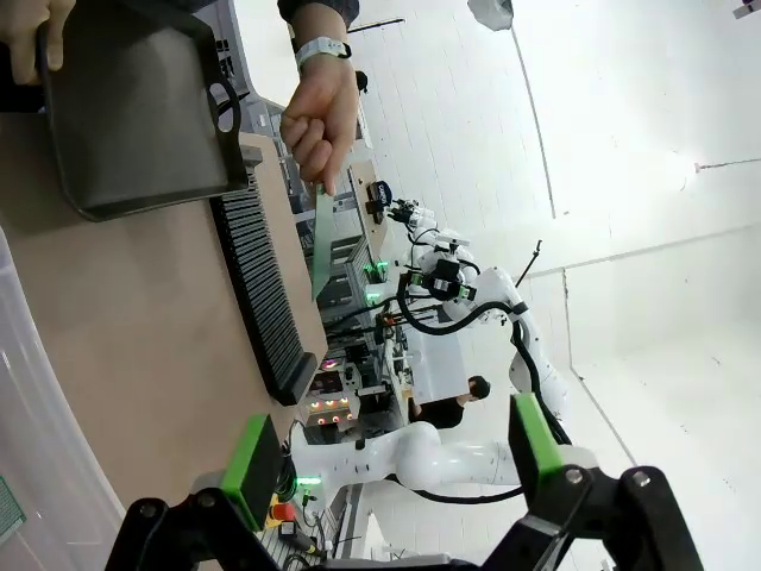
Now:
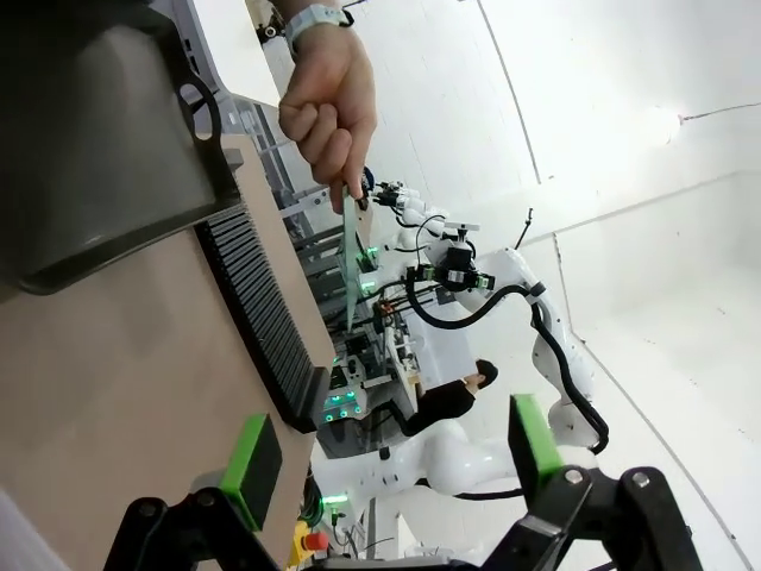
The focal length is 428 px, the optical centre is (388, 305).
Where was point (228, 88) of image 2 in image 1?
[258, 92]
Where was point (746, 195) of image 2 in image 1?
[757, 249]
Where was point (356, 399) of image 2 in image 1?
[349, 406]
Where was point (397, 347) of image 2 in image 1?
[395, 360]
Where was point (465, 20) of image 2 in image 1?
[498, 50]
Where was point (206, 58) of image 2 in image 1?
[240, 63]
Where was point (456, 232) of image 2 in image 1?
[447, 246]
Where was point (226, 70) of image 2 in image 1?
[258, 76]
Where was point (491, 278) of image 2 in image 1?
[473, 290]
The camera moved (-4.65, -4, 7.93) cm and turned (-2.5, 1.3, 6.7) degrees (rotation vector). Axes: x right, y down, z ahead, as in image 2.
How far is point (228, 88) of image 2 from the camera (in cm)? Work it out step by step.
Same point in image 1: (258, 92)
Lens distortion: too large to triangulate
Depth by eye ≈ 85.9 cm
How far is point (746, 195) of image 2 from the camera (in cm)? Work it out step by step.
Same point in image 1: (757, 249)
Lens distortion: too large to triangulate
Depth by eye ≈ 408.4 cm
